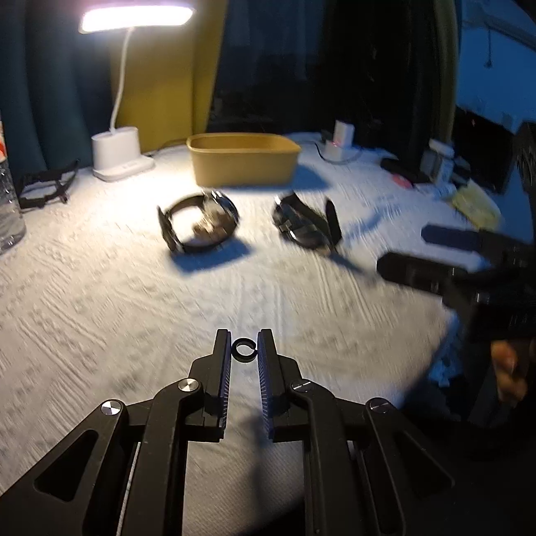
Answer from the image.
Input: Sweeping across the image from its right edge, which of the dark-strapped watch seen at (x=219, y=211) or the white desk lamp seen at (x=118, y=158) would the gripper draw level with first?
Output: The dark-strapped watch.
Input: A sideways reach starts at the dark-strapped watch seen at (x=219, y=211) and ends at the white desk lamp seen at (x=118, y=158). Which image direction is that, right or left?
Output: Left.
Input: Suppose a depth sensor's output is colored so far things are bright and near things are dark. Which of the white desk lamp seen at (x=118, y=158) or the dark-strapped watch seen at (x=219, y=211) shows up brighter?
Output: The white desk lamp.
